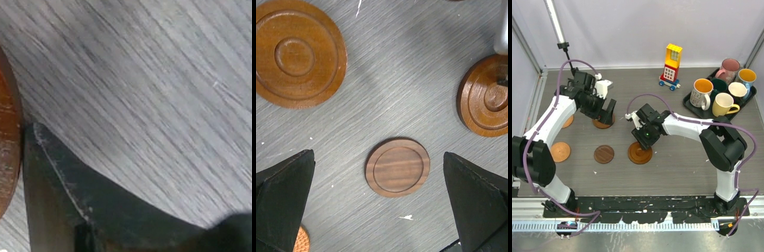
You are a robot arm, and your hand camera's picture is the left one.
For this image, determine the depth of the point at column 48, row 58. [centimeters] 13.8 cm.
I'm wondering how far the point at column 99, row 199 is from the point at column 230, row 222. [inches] 2.1 in.
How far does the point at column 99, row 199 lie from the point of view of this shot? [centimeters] 9.3 cm.
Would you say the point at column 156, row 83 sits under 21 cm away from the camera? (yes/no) Yes.
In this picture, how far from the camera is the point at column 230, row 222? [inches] 1.6 in.
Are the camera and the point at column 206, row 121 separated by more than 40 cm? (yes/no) No.
